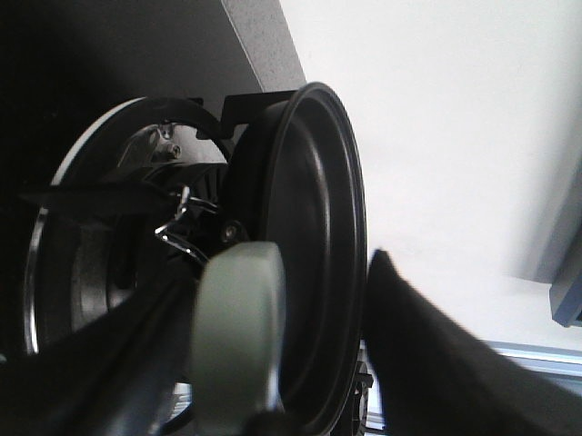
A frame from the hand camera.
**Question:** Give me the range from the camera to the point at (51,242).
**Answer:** around 158 millimetres

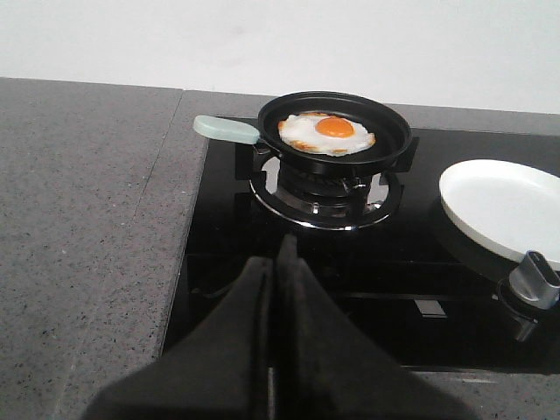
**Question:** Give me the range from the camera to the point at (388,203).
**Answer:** around 480 millimetres

